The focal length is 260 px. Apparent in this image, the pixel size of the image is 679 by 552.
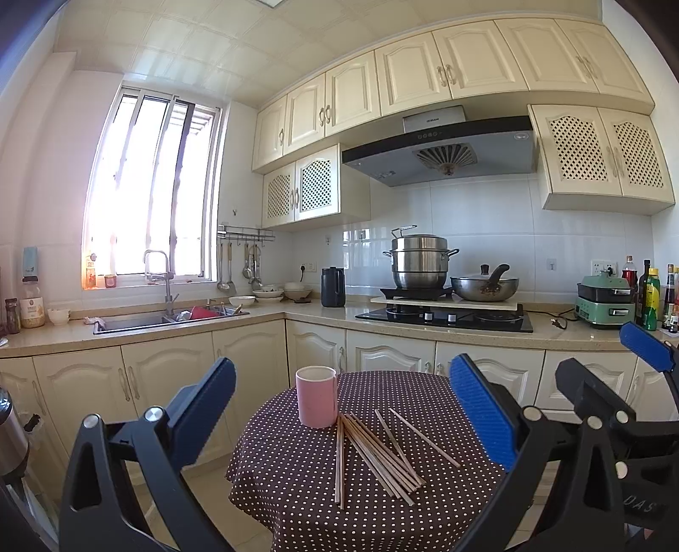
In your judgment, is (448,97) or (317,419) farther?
(448,97)

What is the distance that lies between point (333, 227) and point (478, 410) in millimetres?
1855

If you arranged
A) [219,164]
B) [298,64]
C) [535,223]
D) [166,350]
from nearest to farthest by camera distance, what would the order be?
[166,350], [535,223], [298,64], [219,164]

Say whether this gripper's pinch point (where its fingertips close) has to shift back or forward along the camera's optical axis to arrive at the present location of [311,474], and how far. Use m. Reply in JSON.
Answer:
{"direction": "forward", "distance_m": 0.188}

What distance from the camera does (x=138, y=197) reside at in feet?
3.956

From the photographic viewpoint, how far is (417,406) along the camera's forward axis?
52.6 centimetres

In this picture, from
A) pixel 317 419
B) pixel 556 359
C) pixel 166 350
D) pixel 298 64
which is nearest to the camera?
pixel 317 419

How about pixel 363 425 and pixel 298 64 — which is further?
pixel 298 64

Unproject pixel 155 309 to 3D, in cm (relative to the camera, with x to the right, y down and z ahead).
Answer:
(-106.0, 14.7, 121.2)

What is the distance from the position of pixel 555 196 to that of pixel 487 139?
0.380m

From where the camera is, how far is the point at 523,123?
64.7 centimetres

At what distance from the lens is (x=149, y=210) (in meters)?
1.273

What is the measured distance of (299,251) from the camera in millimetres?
2097

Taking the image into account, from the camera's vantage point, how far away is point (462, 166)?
113.5 centimetres

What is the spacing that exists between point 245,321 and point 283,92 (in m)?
1.648

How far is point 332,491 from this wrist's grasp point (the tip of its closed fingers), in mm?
299

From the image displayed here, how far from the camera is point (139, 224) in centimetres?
123.5

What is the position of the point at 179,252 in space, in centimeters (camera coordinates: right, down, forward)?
(-107.3, -20.6, 147.9)

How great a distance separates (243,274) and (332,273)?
2.311 ft

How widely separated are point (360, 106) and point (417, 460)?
149.1cm

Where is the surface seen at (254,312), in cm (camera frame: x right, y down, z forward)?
(-46.2, 15.2, 132.5)

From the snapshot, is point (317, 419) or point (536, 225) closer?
point (317, 419)

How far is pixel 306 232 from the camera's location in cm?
203.2

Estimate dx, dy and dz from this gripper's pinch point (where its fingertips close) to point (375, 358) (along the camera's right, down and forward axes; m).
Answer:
(0.140, 0.271, 0.902)

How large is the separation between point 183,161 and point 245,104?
72.1cm

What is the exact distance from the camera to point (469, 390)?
0.091 meters

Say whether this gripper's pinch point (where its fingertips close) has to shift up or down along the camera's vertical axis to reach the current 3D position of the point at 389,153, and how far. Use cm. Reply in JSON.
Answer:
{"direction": "up", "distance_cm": 61.7}
